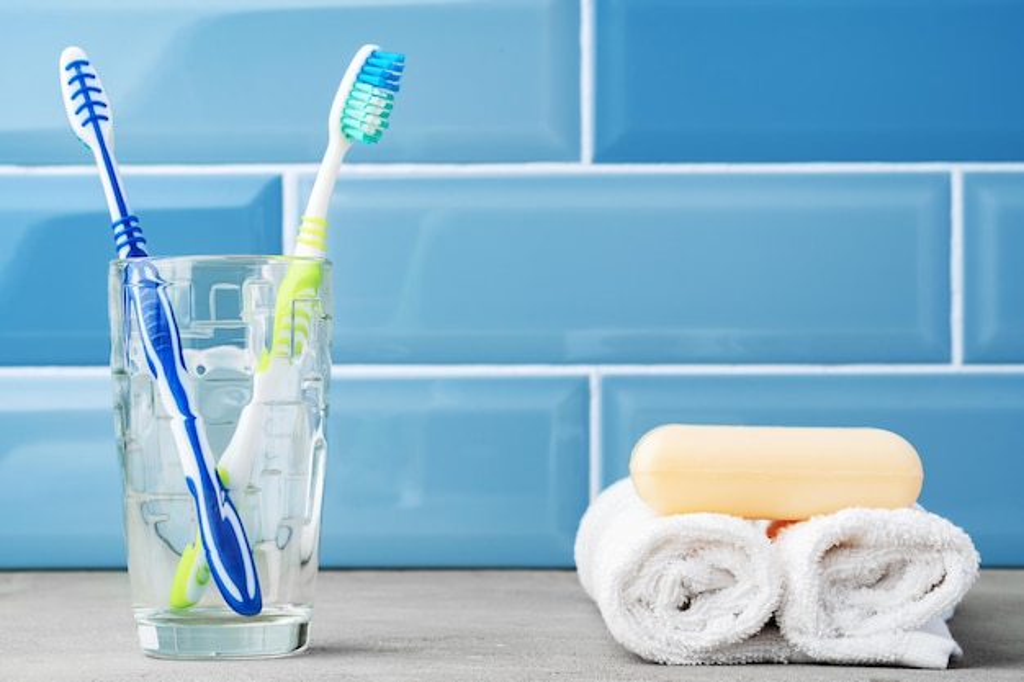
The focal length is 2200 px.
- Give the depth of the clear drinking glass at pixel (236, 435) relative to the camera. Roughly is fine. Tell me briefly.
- 68cm or so.
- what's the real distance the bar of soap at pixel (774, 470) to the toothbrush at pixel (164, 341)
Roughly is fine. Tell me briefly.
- About 20cm.
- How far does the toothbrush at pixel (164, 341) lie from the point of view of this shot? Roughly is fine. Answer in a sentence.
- It's roughly 67cm from the lens.
